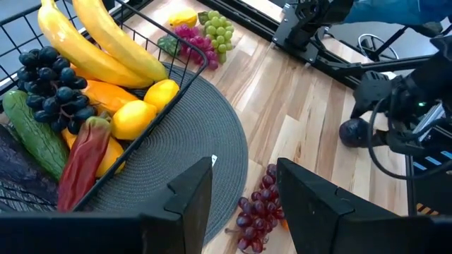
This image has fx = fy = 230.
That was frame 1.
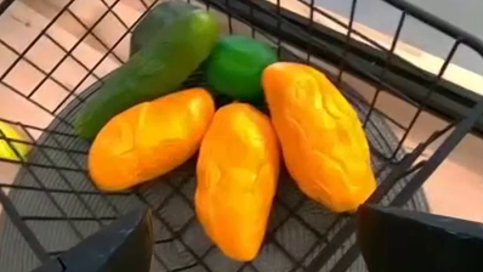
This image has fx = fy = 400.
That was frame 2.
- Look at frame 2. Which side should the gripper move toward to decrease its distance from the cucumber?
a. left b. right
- a.
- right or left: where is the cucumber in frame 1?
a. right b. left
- b.
